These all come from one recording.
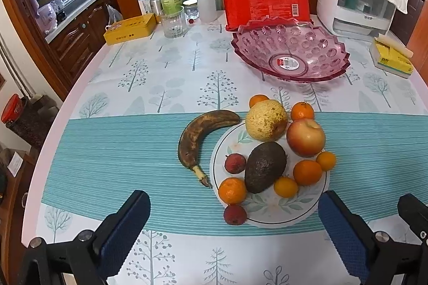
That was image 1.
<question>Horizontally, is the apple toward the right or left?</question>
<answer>right</answer>
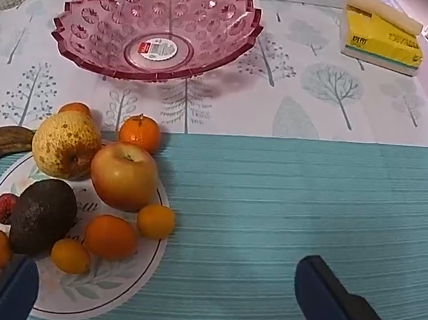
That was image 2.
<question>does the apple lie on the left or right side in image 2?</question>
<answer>left</answer>
